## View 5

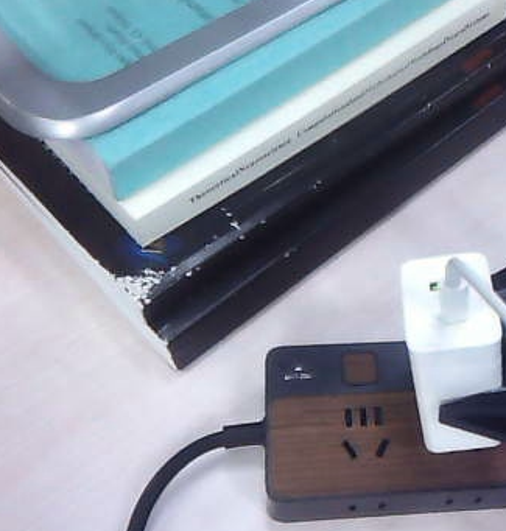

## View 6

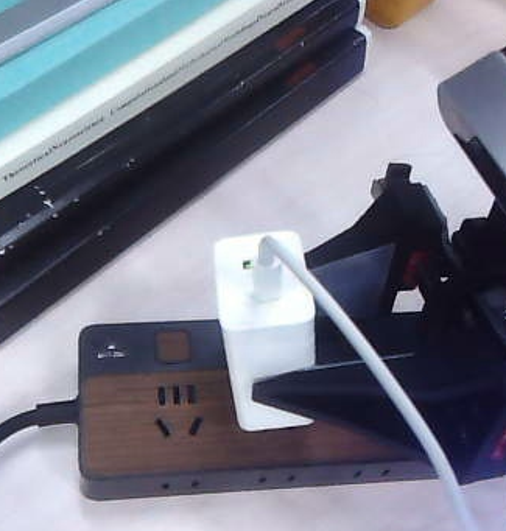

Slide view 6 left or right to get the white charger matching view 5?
right
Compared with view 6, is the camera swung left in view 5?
yes
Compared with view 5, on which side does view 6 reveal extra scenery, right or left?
right
